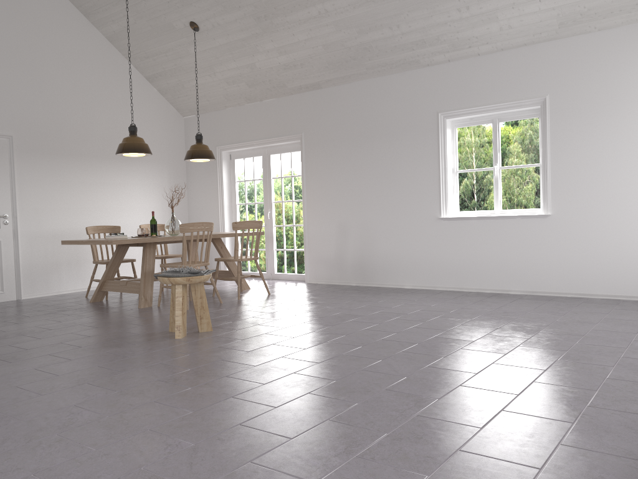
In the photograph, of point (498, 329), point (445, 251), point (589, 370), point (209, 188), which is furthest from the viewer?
point (209, 188)

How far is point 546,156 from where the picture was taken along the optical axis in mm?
5785

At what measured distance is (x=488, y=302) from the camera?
5.51m

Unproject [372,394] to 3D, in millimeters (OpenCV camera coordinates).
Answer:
(272, 781, 2788)

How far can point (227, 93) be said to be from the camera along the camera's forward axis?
8.18 meters

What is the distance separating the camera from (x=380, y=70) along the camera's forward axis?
22.3 feet

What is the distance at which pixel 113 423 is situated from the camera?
8.21 ft

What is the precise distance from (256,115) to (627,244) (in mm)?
5170

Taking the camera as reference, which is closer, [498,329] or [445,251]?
[498,329]

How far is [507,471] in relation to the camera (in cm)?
191

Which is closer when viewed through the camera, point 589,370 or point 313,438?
point 313,438

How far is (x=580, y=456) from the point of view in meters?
2.01

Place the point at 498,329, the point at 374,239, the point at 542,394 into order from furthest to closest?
the point at 374,239 > the point at 498,329 > the point at 542,394

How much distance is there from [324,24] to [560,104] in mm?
2773

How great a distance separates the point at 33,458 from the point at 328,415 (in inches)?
47.8

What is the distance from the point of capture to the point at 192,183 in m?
9.07

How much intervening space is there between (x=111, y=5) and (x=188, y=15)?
1.17m

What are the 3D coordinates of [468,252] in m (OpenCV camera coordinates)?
(1.71, 0.15, 6.34)

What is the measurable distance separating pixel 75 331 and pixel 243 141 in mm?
4367

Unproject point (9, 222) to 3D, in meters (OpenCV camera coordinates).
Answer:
(-3.87, -0.21, 6.91)

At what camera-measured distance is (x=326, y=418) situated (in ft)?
8.11

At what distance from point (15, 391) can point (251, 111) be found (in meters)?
5.89

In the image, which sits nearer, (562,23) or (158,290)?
(562,23)
